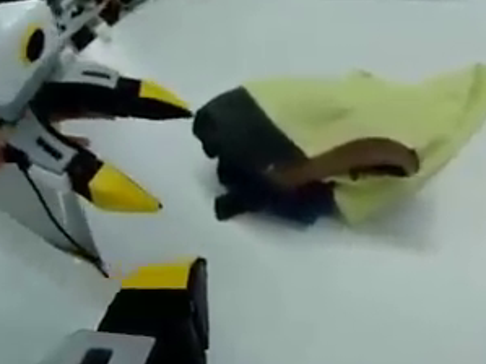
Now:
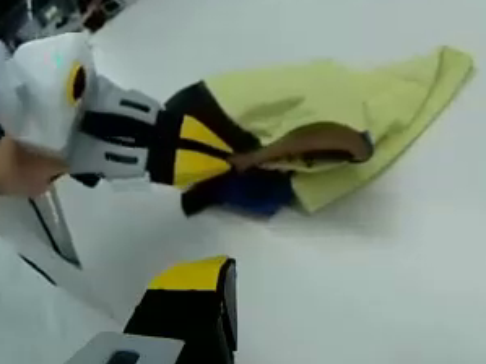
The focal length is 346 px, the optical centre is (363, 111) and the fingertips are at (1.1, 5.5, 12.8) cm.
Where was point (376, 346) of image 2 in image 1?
[412, 351]
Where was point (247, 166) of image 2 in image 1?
[300, 179]
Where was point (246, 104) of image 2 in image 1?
[291, 115]
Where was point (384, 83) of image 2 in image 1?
[429, 101]
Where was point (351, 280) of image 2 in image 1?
[391, 289]
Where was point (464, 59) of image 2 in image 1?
out of view
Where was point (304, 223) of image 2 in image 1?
[343, 233]
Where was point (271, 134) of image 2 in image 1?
[318, 146]
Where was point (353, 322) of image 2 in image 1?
[391, 328]
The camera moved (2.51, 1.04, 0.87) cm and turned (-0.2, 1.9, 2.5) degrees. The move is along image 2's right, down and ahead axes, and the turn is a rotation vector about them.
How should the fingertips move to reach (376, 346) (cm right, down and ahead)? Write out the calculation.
Match in image 1: (412, 351)
Lens distortion: too large to triangulate
Estimated depth ≈ 16.3 cm
Right of the camera ≈ 0.7 cm
Down from the camera ≈ 13.4 cm
Offset = (right, down, depth) − fingertips = (0.7, 13.4, 16.3) − (1.1, 5.5, 12.8) = (-0.4, 7.9, 3.5) cm
If I closed now, would that point be between the fingertips? no
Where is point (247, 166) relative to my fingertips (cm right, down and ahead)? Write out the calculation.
Match in image 1: (300, 179)
Lens distortion: too large to triangulate
Estimated depth ≈ 24.8 cm
Right of the camera ≈ -8.7 cm
Down from the camera ≈ 4.2 cm
Offset = (right, down, depth) − fingertips = (-8.7, 4.2, 24.8) − (1.1, 5.5, 12.8) = (-9.8, -1.3, 12.0) cm
If I closed now, would that point be between the fingertips? no
